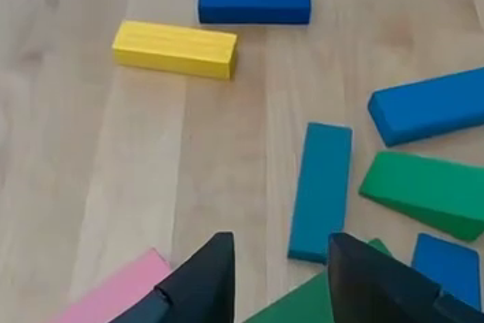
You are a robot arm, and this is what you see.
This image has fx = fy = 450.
- If the arm must grab whichever item is horizontally nearer the left edge of the image, which does it take, the green block at pixel 449,193 or the pink block at pixel 130,283?
- The pink block.
- In image coordinates where x increases rightward, what sign, negative or positive, does the horizontal displacement from the green block at pixel 449,193 to the pink block at pixel 130,283 have?
- Negative.
